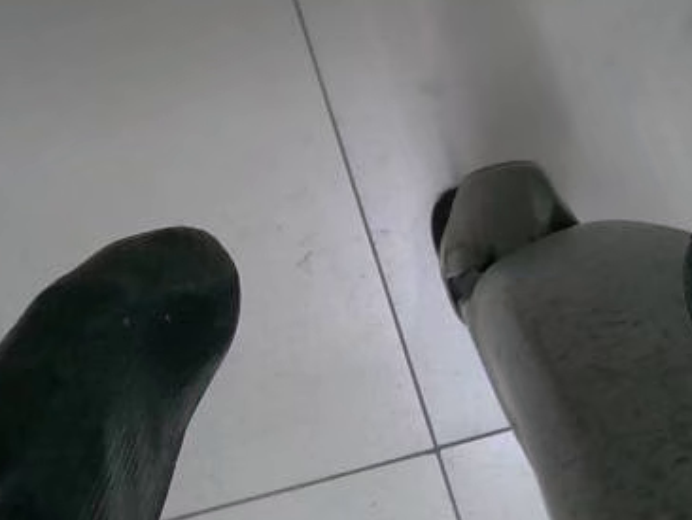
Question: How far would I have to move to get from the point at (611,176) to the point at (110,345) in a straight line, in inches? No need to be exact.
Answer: 22 inches

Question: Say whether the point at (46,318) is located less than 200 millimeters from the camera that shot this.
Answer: yes

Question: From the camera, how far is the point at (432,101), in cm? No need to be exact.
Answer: 58 centimeters

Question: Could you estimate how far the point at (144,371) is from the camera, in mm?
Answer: 76 millimeters

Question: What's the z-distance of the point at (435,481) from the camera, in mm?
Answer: 654 millimeters

